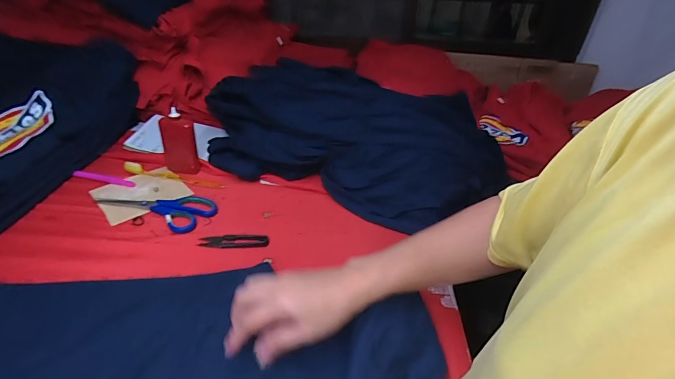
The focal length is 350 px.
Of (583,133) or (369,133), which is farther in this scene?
(369,133)

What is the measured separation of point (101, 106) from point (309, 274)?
0.58 meters

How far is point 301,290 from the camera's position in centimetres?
35.3

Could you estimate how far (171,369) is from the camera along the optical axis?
13.79 inches

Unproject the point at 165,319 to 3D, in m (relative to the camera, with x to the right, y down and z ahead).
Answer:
(-0.195, 0.147, 0.400)

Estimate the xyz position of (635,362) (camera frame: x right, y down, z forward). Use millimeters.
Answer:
(143, 83, 166)

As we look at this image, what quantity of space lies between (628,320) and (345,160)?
1.633 feet

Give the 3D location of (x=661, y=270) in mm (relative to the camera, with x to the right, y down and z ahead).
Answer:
(159, 40, 169)

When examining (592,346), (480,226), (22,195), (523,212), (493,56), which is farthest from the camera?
(493,56)

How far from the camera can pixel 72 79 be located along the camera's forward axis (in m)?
0.67

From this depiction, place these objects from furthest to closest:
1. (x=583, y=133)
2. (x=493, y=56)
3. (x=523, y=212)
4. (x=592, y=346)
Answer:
1. (x=493, y=56)
2. (x=523, y=212)
3. (x=583, y=133)
4. (x=592, y=346)

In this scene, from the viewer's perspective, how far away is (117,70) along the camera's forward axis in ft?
2.31

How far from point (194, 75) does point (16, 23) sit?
39.8 cm

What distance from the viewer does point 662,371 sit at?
156 mm

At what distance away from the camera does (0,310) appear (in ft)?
1.30

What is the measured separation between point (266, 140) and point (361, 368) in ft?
1.39

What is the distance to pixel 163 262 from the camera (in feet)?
1.56

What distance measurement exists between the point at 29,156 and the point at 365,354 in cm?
59.4

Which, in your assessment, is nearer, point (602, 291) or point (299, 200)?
point (602, 291)

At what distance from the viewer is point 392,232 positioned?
1.850 feet

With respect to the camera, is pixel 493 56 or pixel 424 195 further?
pixel 493 56

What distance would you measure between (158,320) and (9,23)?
0.82m

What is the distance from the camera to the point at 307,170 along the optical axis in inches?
25.02
